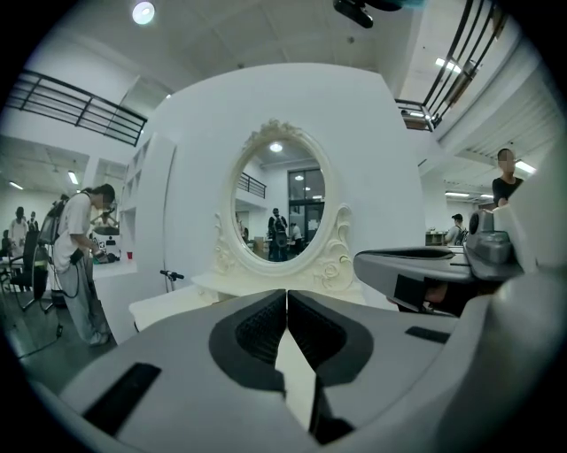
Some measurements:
In terms of distance to the camera, between the surface at (x=385, y=177) and the surface at (x=208, y=223) the larger belongs to the surface at (x=208, y=223).
The estimated depth of the surface at (x=236, y=123) from the camera is 27.2 inches.
From the viewpoint of this photo, the surface at (x=360, y=310) is 2.5 inches away.
As the crow flies, the surface at (x=355, y=126) to the surface at (x=360, y=310) is 27.7 inches.
The depth at the surface at (x=355, y=126) is 18.8 inches.
Measured from the camera, the surface at (x=256, y=189) is 25.1 inches away.
The distance from the camera to the surface at (x=208, y=213) comes out to 27.9 inches.
Straight-line distance, the surface at (x=256, y=189) to the surface at (x=385, y=177): 22.7 inches.
